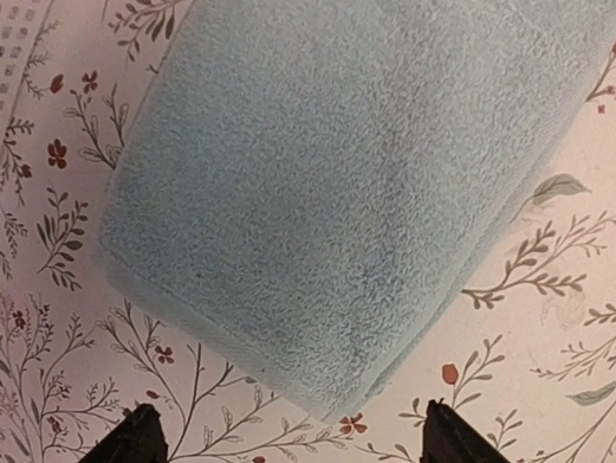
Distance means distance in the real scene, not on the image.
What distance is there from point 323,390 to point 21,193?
20.6 centimetres

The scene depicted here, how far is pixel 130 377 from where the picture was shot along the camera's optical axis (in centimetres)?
20.9

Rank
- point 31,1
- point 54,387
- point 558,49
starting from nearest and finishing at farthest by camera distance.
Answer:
point 558,49
point 31,1
point 54,387

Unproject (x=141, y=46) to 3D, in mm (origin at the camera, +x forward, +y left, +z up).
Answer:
(165, 78, 87)

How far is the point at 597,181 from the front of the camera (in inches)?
5.30

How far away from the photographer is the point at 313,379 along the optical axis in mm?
180

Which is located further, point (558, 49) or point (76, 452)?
point (76, 452)

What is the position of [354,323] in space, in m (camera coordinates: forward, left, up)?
(0.166, -0.019, -0.039)

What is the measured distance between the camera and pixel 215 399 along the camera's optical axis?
19.8 centimetres

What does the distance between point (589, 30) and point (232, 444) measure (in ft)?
0.853

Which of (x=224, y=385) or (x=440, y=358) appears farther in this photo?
(x=224, y=385)

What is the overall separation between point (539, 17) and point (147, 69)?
168 millimetres

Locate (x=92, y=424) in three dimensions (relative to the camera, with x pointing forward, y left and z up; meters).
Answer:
(0.231, 0.148, -0.135)

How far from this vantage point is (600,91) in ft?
0.415

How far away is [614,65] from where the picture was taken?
12.2cm

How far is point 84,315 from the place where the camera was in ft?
0.681

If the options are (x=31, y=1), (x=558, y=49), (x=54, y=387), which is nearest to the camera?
(x=558, y=49)

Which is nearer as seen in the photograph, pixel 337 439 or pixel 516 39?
pixel 516 39

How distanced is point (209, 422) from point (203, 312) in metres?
0.071

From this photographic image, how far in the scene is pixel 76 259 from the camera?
0.200m

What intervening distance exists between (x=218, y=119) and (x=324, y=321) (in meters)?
0.096

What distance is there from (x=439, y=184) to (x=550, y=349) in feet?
0.302

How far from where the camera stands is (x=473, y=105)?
0.444 ft
